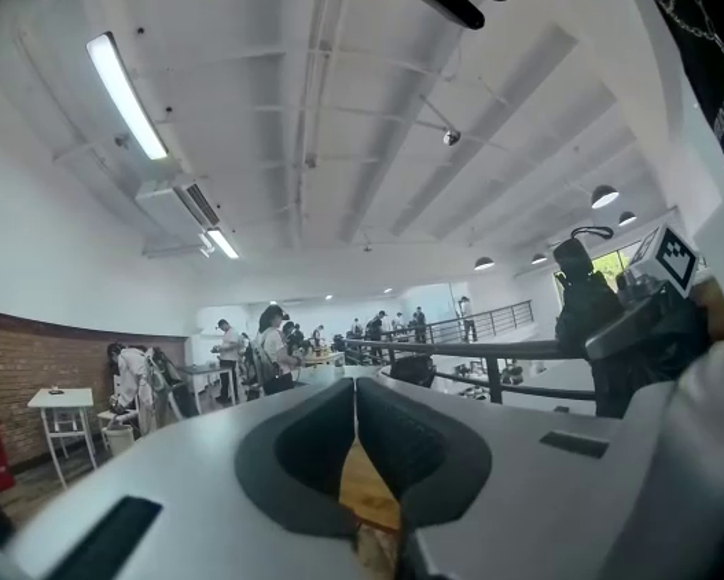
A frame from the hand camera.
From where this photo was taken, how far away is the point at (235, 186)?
241.7 cm.
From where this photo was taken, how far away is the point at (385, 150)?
252.6 cm.
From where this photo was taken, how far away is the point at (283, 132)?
183.9 cm.
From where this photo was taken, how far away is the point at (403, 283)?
519.8 cm.
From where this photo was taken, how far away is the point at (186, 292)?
373.7 cm.
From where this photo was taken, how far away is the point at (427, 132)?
230.3 cm.
